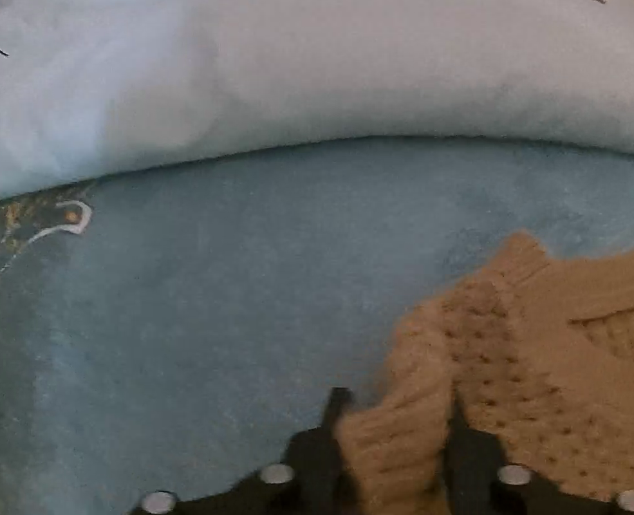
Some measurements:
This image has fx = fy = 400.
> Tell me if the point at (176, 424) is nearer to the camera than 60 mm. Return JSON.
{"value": false}
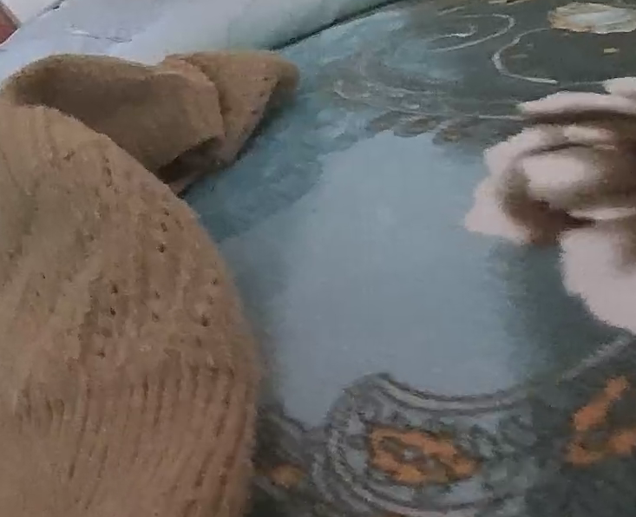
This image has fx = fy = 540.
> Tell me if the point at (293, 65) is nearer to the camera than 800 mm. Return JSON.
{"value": true}
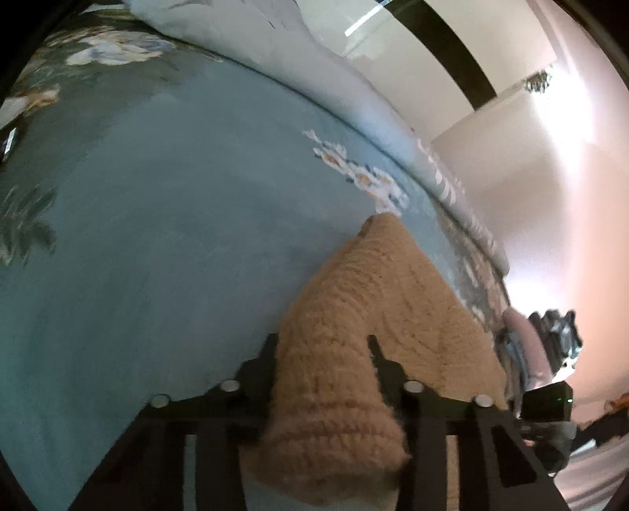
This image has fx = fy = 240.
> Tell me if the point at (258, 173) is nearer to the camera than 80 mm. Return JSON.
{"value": false}
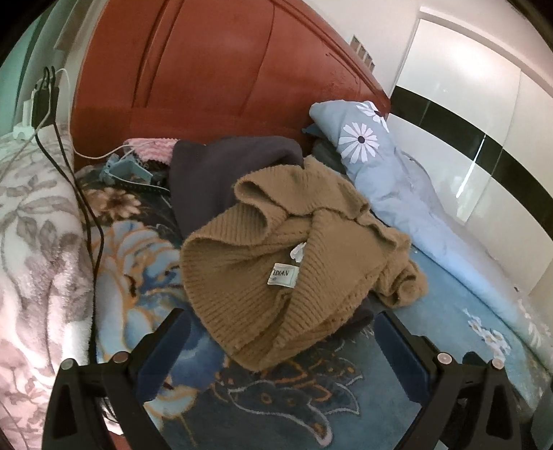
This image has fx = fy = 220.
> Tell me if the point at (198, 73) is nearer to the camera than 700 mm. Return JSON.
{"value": true}
